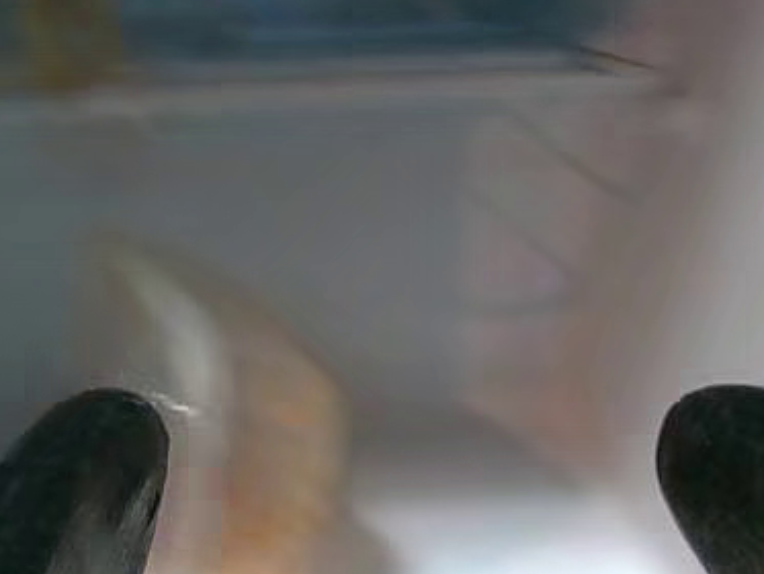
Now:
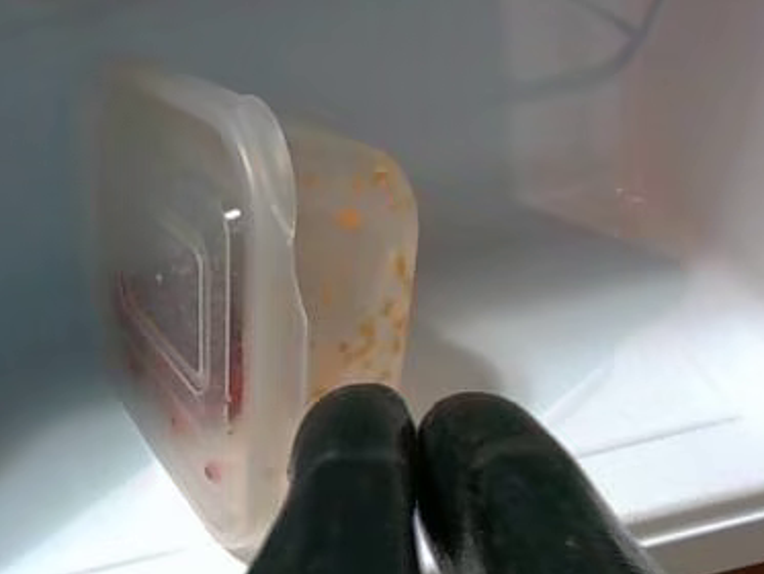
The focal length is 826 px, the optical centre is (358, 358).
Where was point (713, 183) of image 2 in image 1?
[611, 426]
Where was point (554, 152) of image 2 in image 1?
[494, 361]
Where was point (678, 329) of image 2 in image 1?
[565, 549]
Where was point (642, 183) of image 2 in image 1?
[563, 405]
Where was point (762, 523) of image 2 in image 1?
out of view
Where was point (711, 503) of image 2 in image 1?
out of view
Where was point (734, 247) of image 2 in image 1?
[620, 486]
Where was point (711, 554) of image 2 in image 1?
out of view
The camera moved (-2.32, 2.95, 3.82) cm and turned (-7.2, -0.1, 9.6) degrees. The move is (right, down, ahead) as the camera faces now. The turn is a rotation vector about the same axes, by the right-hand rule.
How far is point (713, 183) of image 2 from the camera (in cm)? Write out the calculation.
Same point in image 1: (611, 426)
Lens distortion: small
Without the rotation = (611, 426) rotated by (7.2, 0.1, -9.6) degrees = (612, 279)
Parallax in x = 612 - 713 = -101 px
Pixels from centre = 612 - 358 = 254 px
Depth = (focal length * move right - pixels from centre * move ahead) / parallax = (826 * (-2.32) - 254 * 3.82) / (-101) = (-1916.32 - 970.28) / (-101) = -2886.6 / (-101) = 28.6 cm
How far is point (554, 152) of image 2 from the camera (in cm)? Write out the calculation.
Same point in image 1: (494, 361)
Lens distortion: small
Without the rotation = (494, 361) rotated by (7.2, 0.1, -9.6) degrees = (487, 234)
Parallax in y = 234 - 152 = 82 px
Pixels from centre = 234 - 358 = -124 px
Depth = (focal length * move down - pixels from centre * move ahead) / parallax = (826 * 2.95 - (-124) * 3.82) / 82 = (2436.7 - (-473.68)) / 82 = 2910.38 / 82 = 35.5 cm
